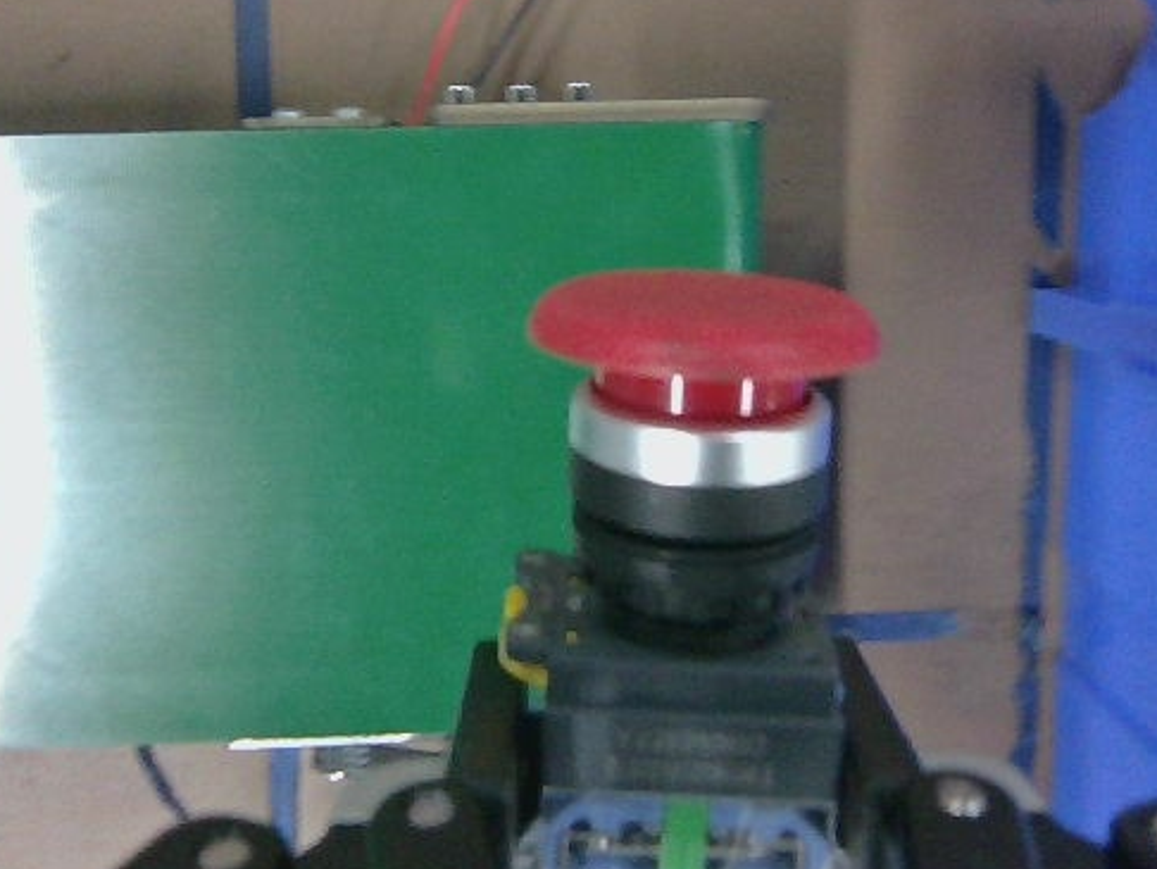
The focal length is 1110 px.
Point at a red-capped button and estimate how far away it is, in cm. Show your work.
Location: (679, 344)
Edge pixels: (531, 333), (875, 358)
Apparent size = sqrt((875 - 531)^2 + (358 - 333)^2) = 345 px
Physical size: about 4.1 cm
Depth = focal length * physical size / apparent size = 1110 * 4.1 / 345 = 13.2 cm
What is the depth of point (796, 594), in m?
0.132
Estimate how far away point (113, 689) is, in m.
0.277
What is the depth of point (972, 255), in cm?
33.9
